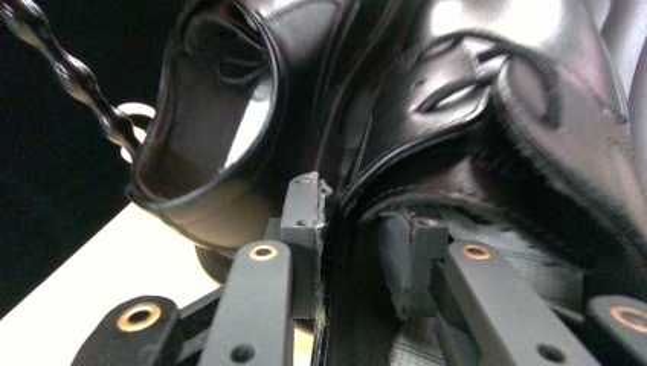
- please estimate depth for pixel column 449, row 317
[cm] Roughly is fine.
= 7
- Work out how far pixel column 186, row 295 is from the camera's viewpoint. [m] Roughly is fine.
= 0.33
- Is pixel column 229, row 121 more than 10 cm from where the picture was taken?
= Yep
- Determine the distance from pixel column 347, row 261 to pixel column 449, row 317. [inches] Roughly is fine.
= 1
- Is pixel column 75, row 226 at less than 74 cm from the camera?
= Nope
